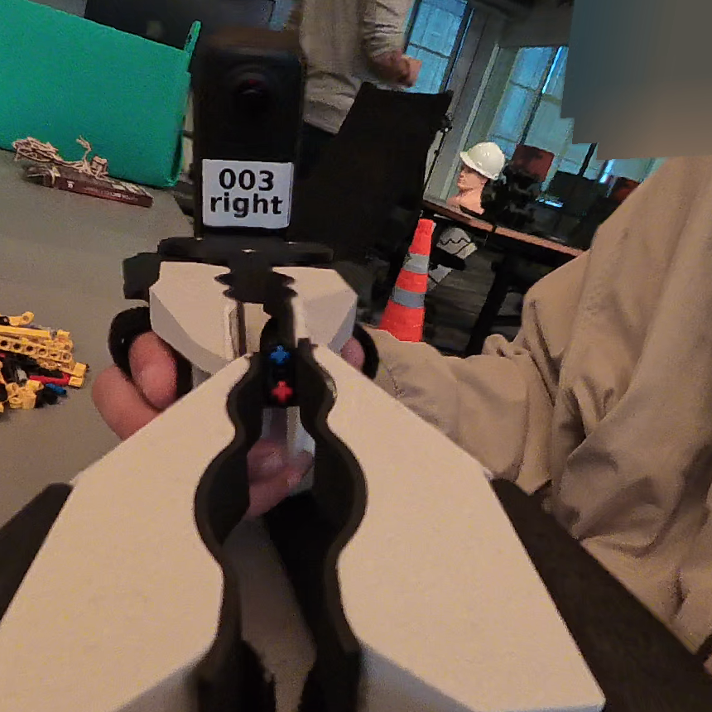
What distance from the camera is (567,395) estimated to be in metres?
0.385

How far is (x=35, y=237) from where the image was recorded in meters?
0.751

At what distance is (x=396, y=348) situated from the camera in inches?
15.59

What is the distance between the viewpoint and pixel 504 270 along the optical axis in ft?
11.444

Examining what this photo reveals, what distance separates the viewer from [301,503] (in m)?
0.354

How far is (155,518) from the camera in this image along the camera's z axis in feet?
0.278
